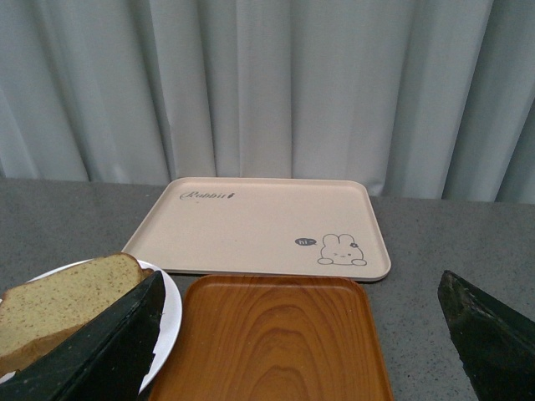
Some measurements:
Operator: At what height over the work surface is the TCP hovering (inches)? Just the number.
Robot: 9.6
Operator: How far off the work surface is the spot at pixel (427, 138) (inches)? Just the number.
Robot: 4.5
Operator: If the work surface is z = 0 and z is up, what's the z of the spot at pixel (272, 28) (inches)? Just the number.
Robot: 11.2
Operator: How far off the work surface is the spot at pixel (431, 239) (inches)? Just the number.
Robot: 0.0
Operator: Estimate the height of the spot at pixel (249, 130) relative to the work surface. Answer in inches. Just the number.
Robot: 4.8
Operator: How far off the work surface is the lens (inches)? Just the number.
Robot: 12.4
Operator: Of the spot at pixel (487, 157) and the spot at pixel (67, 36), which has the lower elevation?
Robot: spot at pixel (487, 157)
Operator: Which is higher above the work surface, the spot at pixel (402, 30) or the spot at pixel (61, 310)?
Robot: spot at pixel (402, 30)
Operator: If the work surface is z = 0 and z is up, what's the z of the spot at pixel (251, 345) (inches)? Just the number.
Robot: 0.0
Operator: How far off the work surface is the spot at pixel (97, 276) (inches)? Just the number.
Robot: 2.7
